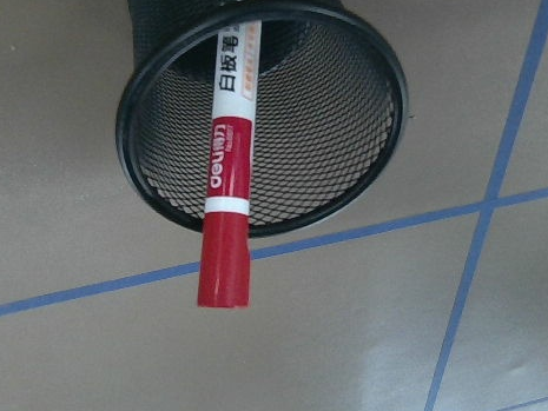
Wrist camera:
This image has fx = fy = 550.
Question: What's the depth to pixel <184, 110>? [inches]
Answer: Somewhere near 9.5 inches.

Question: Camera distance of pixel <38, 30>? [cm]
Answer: 24.3 centimetres or so.

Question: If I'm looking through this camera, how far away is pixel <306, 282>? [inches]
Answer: About 16.4 inches from the camera.

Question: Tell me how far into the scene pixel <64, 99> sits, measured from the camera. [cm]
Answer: Roughly 27.0 centimetres.

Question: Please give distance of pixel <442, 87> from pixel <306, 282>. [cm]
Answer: My estimate is 18.1 centimetres.

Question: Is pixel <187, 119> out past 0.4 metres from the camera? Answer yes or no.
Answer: No

